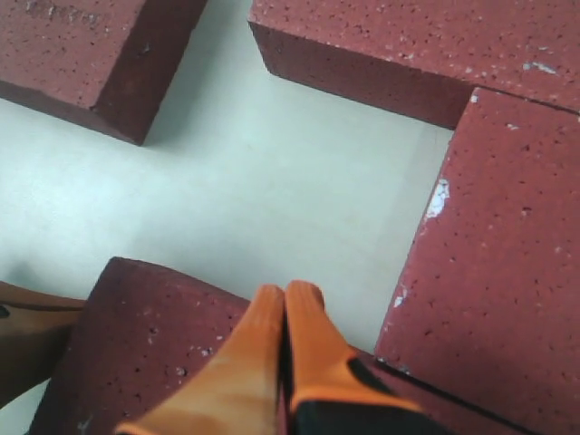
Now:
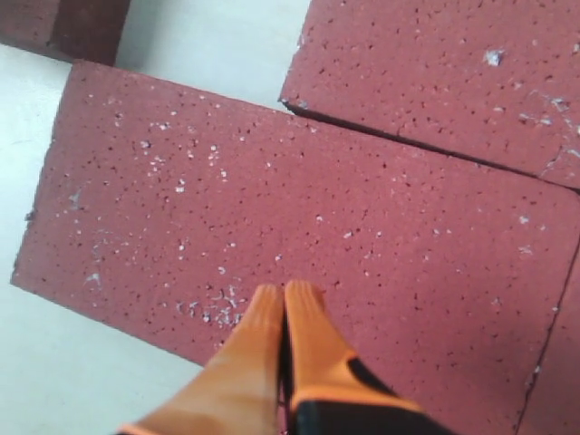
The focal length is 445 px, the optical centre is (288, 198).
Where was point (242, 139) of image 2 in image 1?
hidden
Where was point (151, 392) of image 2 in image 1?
out of view
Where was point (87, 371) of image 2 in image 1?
out of view
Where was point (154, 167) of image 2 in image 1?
hidden
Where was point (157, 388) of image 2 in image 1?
out of view
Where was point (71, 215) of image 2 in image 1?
out of view
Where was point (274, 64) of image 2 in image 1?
[340, 275]
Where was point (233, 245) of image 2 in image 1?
out of view
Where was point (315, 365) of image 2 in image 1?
on the gripper
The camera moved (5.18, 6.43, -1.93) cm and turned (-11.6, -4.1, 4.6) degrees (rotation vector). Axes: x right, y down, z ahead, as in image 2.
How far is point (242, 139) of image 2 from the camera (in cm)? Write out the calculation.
Match in image 1: hidden, so can't triangulate
Depth ≈ 19.9 cm
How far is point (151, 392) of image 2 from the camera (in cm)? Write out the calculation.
Match in image 1: out of view, so can't triangulate
Depth ≈ 25.9 cm
